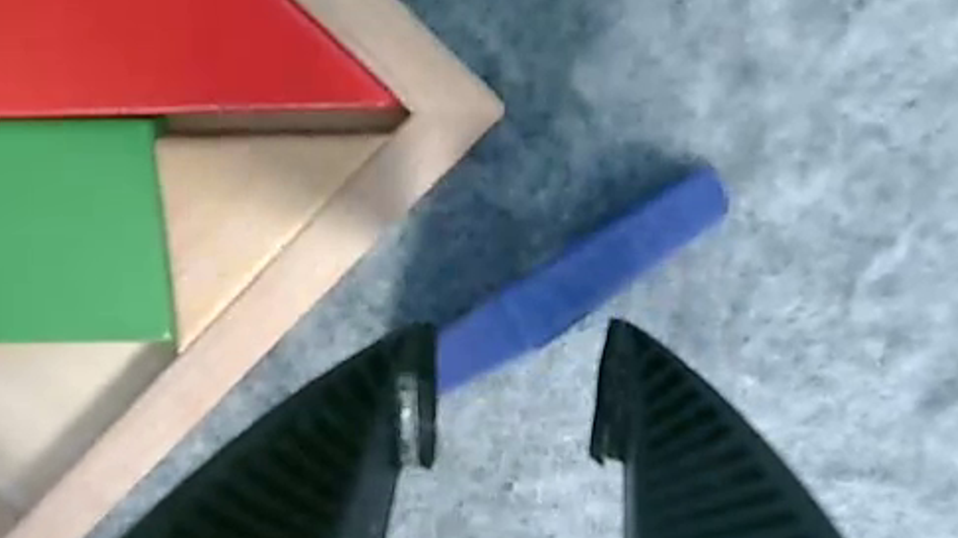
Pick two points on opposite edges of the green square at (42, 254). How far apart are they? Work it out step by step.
True size: about 3.4 cm
Opposite edges: (41, 121), (44, 340)
Size in pixels = sqrt((44 - 41)^2 + (340 - 121)^2) = 219 px
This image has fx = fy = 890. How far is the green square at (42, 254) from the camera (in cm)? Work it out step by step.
Depth = focal length * true size / size in pixels = 890 * 3.4 / 219 = 13.8 cm
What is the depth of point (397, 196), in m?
0.135
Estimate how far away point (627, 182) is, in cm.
14.4
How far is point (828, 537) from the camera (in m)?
0.086
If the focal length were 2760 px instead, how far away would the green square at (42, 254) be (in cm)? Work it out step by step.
Depth = focal length * true size / size in pixels = 2760 * 3.4 / 219 = 42.8 cm
